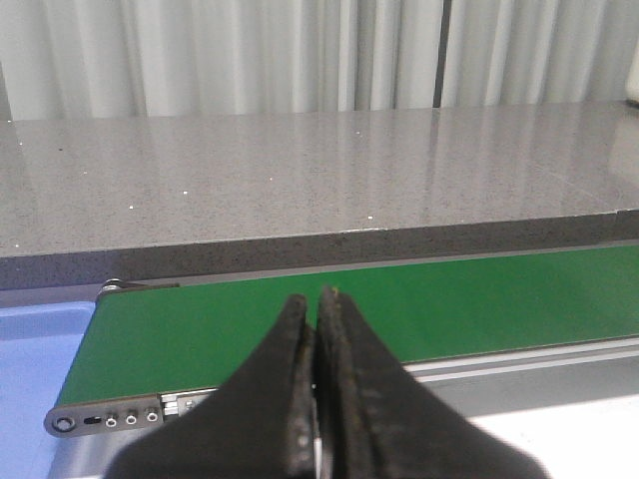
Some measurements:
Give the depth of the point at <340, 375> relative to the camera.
The camera is 8.5 cm from the point at <340, 375>.
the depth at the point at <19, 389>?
Close to 46.7 cm.
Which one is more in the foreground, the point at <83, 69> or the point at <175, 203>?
I'd say the point at <175, 203>.
